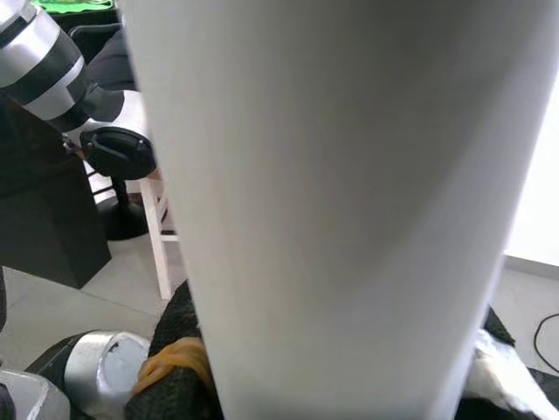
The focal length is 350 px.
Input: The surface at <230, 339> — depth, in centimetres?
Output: 6.5 cm
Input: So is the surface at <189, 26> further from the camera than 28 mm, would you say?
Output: Yes
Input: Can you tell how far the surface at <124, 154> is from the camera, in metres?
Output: 0.317 m
